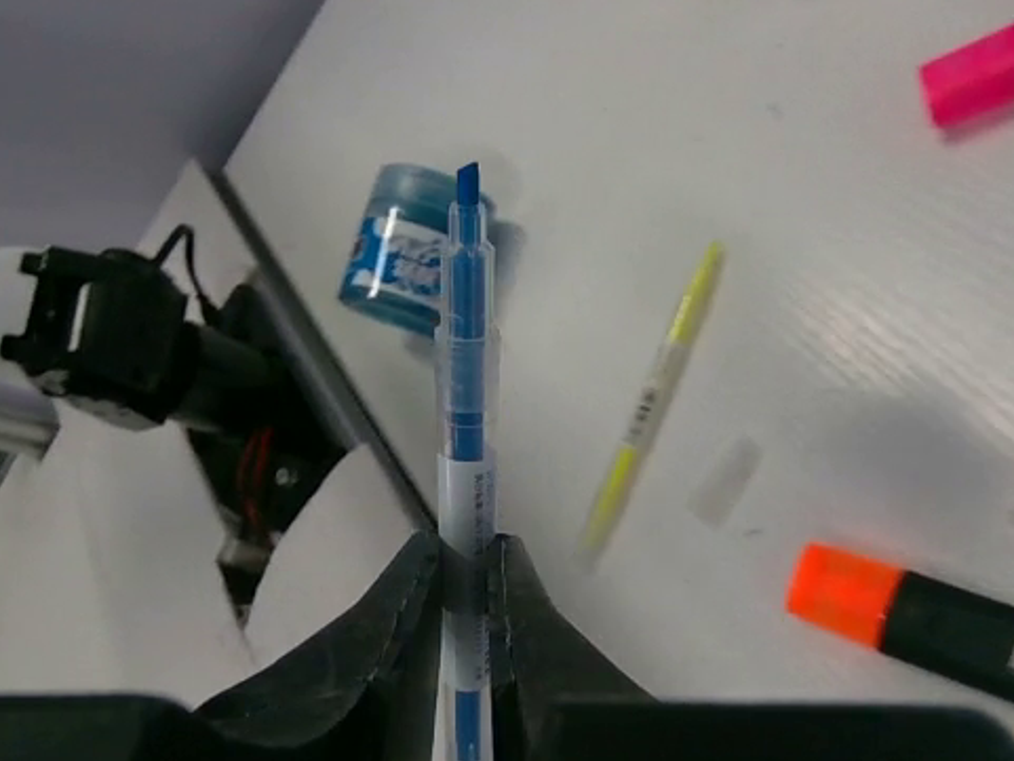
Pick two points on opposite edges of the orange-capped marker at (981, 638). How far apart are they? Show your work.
True size ≈ 2.5 cm
Edge pixels: (965, 684), (995, 601)
Size in the image = √((995 - 965)² + (684 - 601)²) = 88 px
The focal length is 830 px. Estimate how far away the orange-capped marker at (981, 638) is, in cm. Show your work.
Depth = focal length × true size / size in the image = 830 × 2.5 / 88 = 23.6 cm
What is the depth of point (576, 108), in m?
0.420
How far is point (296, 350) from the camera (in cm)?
52.2
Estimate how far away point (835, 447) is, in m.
0.289
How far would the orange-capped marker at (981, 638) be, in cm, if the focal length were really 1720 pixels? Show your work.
Depth = focal length × true size / size in the image = 1720 × 2.5 / 88 = 48.9 cm
